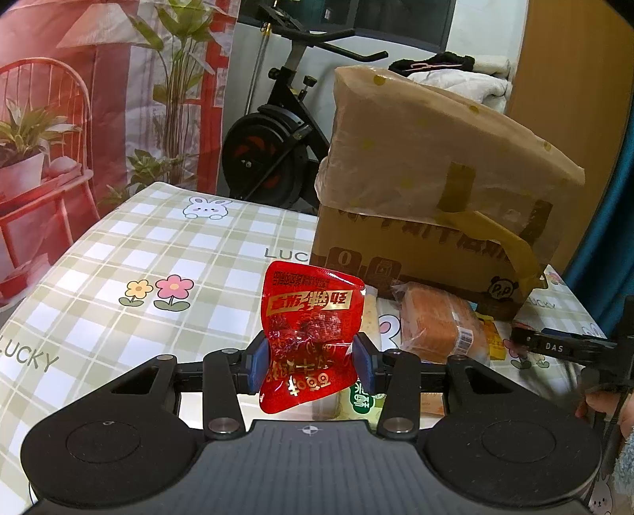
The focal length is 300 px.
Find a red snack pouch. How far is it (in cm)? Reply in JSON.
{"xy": [311, 333], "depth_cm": 15.0}
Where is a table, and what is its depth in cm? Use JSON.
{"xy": [119, 254], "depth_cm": 31.2}
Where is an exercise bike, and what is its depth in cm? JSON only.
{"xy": [277, 139], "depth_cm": 116.9}
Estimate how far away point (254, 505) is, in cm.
3.7
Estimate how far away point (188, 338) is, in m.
0.242
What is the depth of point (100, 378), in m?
0.183
